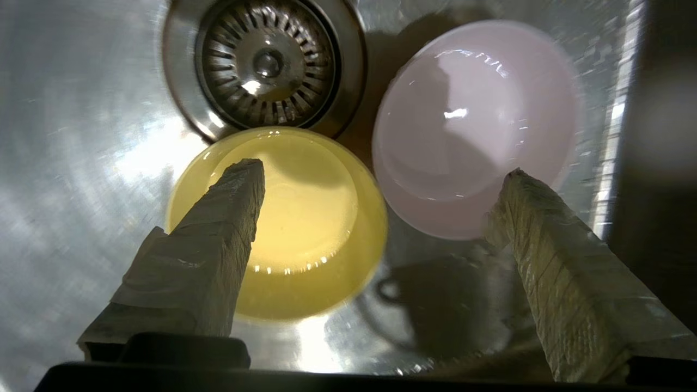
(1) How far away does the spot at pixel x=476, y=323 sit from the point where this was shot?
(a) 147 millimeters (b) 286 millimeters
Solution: b
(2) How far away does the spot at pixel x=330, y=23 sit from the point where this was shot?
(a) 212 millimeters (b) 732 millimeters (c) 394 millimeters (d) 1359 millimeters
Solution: a
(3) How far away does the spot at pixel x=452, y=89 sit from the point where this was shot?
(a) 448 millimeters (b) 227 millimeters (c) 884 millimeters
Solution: b
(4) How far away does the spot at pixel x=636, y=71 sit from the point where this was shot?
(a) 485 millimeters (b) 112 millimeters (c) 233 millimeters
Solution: c
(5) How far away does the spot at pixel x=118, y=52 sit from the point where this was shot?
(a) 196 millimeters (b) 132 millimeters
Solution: a
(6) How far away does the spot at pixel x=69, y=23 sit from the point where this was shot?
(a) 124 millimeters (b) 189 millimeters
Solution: b
